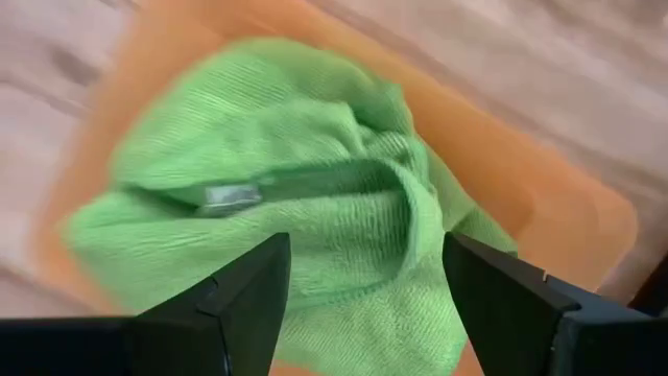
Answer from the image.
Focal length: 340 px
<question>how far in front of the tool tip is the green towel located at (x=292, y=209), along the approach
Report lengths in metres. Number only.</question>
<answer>0.029</answer>
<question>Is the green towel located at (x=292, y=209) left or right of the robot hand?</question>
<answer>left</answer>
